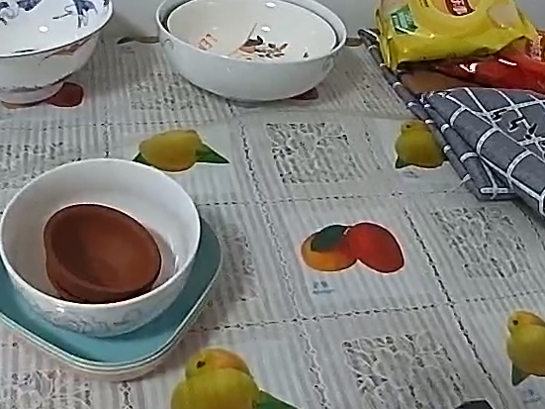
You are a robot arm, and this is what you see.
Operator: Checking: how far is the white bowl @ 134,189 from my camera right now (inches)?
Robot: Approx. 15.6 inches.
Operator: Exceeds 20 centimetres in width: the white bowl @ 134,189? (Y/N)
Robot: N.
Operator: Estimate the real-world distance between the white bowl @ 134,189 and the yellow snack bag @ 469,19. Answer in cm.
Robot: Approx. 45.1 centimetres.
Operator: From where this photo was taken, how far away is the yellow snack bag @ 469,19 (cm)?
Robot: Approx. 61.0 centimetres.
